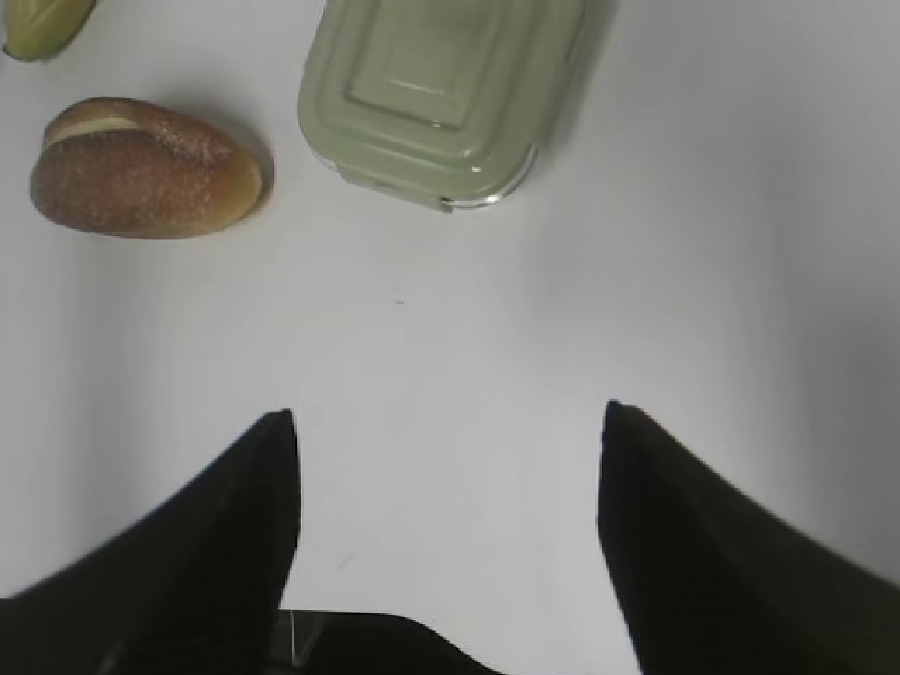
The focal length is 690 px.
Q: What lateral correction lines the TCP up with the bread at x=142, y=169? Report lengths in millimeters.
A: 127 mm to the left
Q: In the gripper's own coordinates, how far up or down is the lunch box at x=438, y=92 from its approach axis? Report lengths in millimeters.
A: 41 mm up
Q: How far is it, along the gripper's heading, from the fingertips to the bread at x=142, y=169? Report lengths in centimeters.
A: 20.2 cm
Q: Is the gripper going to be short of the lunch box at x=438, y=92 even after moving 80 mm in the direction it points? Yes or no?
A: Yes
